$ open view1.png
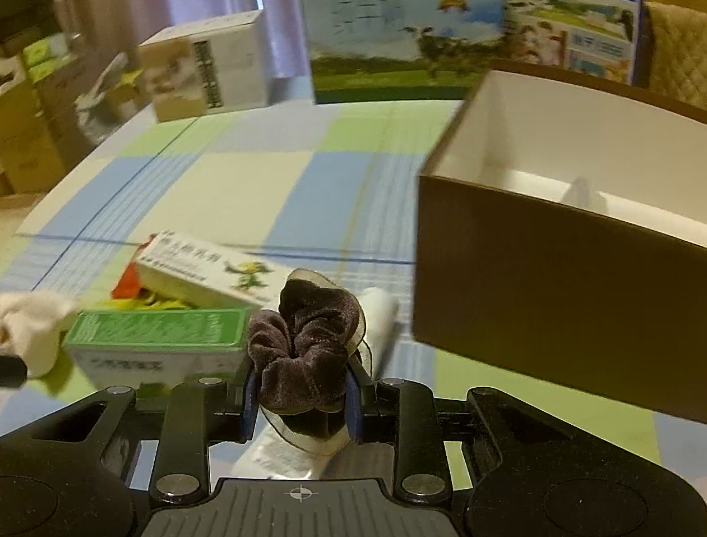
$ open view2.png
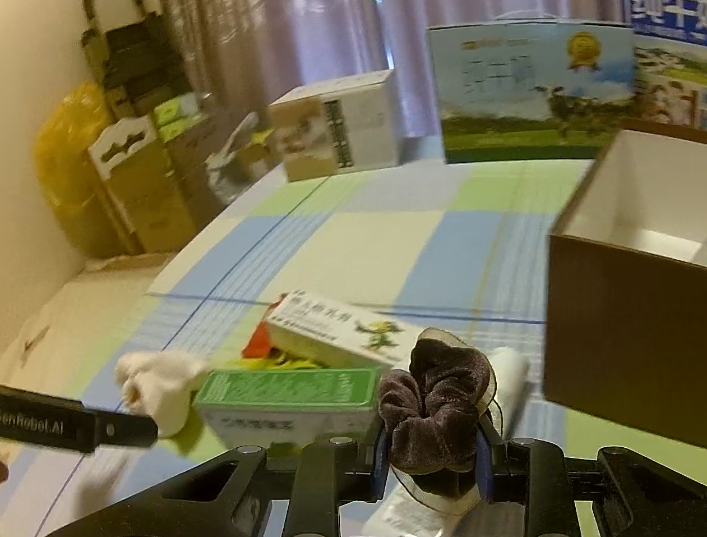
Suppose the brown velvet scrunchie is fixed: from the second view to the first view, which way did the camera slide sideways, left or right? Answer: Right
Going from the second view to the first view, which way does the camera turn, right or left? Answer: Right
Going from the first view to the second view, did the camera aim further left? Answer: Yes
